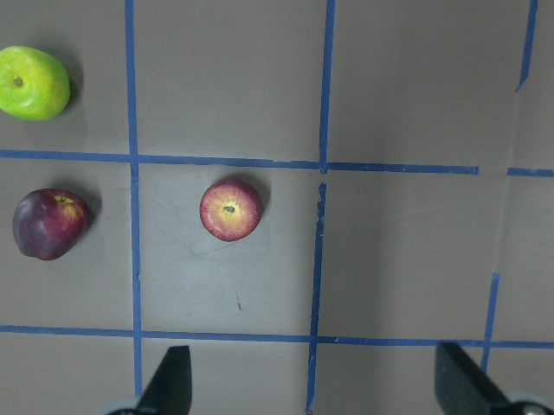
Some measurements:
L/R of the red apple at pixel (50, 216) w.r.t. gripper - Left.
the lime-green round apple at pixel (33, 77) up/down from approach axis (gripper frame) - Up 16.9 cm.
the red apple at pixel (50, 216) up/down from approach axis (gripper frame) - Up 1.5 cm.
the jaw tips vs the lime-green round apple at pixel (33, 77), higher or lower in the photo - Lower.
